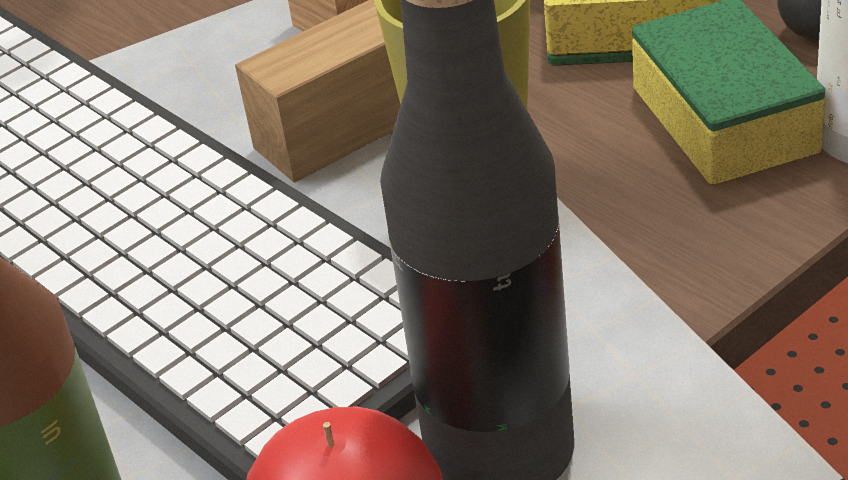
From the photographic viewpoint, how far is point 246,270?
712mm

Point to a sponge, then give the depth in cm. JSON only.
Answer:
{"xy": [727, 90], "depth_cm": 73.9}

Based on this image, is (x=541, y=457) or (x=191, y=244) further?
(x=191, y=244)

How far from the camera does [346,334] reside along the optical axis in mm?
674

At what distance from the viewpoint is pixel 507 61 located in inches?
26.83

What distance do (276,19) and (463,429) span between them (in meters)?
0.37

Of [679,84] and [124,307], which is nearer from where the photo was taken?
[124,307]

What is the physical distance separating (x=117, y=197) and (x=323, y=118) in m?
0.10

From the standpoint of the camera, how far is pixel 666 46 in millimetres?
771

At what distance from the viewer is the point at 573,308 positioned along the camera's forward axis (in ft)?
2.28

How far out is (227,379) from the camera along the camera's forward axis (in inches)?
26.14

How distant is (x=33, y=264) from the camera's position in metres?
0.73

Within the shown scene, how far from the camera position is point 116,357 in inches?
26.88

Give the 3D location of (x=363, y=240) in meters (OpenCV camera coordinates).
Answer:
(-0.027, 0.000, 0.723)

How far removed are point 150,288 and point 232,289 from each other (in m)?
0.04

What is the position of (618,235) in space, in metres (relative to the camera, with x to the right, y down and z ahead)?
(0.088, -0.002, 0.729)

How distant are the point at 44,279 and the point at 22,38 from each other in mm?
208

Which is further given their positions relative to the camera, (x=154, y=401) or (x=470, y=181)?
(x=154, y=401)
